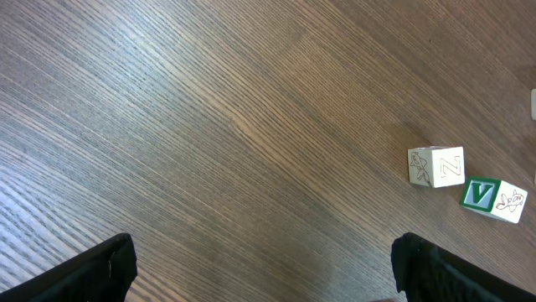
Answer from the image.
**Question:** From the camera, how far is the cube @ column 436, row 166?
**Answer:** About 212 millimetres.

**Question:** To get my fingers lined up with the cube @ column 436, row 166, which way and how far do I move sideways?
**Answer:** Roughly 132 millimetres to the right.

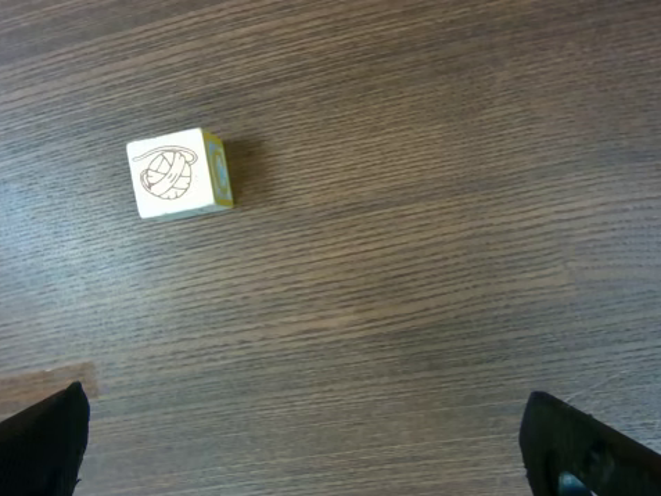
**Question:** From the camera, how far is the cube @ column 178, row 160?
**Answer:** About 168 millimetres.

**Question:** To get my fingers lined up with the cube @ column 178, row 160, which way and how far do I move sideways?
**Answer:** Roughly 48 millimetres to the left.

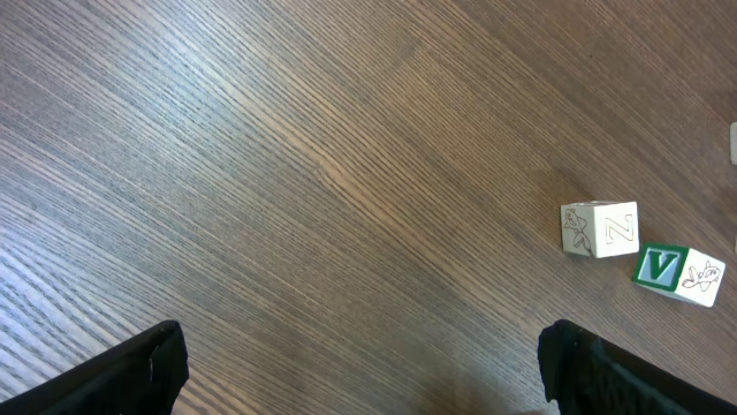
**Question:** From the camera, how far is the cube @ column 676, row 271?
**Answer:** About 225 millimetres.

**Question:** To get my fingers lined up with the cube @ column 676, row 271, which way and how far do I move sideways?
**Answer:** Roughly 187 millimetres to the right.

